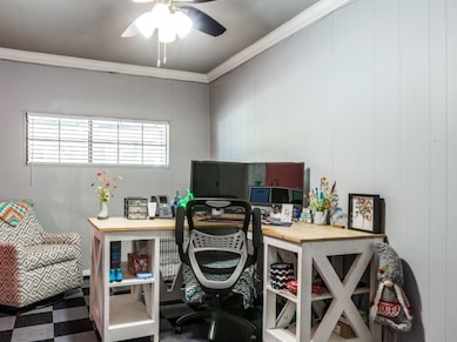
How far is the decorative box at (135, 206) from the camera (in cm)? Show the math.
Edges: (123, 208), (148, 208)
Real size ≈ 19.6 cm
Apparent size = 148 − 123 = 25 px
Focal length ≈ 360 px
Depth = focal length × real size / apparent size = 360 × 19.6 / 25 = 282.2 cm
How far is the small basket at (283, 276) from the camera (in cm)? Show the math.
Edges: (281, 262), (281, 289)
Real size ≈ 18.5 cm
Apparent size = 289 − 262 = 27 px
Depth = focal length × real size / apparent size = 360 × 18.5 / 27 = 246.7 cm
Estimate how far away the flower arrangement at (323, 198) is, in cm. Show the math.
Edges: (323, 176), (323, 212)
Real size ≈ 27.0 cm
Apparent size = 212 − 176 = 36 px
Depth = focal length × real size / apparent size = 360 × 27.0 / 36 = 270.0 cm
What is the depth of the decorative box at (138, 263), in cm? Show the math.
Edges: (136, 252), (136, 276)
Real size ≈ 17.8 cm
Apparent size = 276 − 252 = 24 px
Depth = focal length × real size / apparent size = 360 × 17.8 / 24 = 267.0 cm
